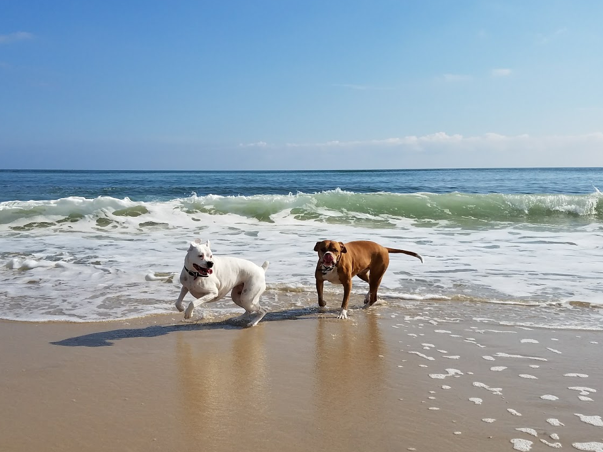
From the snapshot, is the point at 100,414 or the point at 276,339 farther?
the point at 276,339

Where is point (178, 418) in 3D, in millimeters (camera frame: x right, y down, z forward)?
(-696, 1086, 2998)

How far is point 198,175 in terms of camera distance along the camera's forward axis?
193ft

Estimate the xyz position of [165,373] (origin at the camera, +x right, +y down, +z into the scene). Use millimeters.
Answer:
(-965, 1043, 3762)

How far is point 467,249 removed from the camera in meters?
9.98

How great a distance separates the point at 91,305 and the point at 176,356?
2.07 m

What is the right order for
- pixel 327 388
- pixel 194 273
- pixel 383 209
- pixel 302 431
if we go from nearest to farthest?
pixel 302 431 → pixel 327 388 → pixel 194 273 → pixel 383 209

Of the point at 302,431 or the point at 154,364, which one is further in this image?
the point at 154,364

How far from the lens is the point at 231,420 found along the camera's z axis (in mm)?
3012

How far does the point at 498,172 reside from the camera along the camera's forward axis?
2561 inches

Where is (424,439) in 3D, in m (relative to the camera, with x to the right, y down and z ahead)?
(0.63, 1.10, 2.83)

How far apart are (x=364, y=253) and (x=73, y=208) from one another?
12.6 meters

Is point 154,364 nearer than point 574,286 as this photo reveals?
Yes

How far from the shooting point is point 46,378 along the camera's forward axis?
3.55 m

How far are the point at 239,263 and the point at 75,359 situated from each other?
1.71m

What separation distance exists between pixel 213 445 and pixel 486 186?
32.5 m

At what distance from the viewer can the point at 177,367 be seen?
3901 millimetres

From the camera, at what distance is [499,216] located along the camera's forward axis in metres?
18.2

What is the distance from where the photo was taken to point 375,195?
20882 mm

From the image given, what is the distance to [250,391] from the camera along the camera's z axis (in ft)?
11.4

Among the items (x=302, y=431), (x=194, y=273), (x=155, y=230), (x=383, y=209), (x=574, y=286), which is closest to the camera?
(x=302, y=431)

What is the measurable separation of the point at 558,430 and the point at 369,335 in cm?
204

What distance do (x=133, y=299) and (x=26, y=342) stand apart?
176 centimetres
